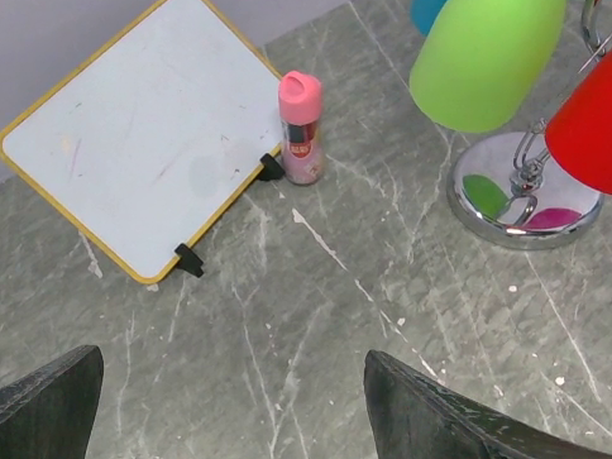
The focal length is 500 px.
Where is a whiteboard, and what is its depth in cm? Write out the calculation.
Pixel: (143, 146)
Edges: (87, 60), (229, 203)
Apparent span = √((229 - 87)² + (203 - 60)²) = 202 px
Physical span ≈ 20.9 cm
Depth = focal length · physical span / apparent span = 500 · 20.9 / 202 = 51.7 cm
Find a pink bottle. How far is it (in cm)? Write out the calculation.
Pixel: (301, 89)
Edges: (283, 128), (317, 127)
Apparent span = √((317 - 283)² + (128 - 127)²) = 34 px
Physical span ≈ 3.4 cm
Depth = focal length · physical span / apparent span = 500 · 3.4 / 34 = 50.0 cm
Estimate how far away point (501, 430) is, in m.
0.087
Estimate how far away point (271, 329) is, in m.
0.495
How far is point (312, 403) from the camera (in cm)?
45.3
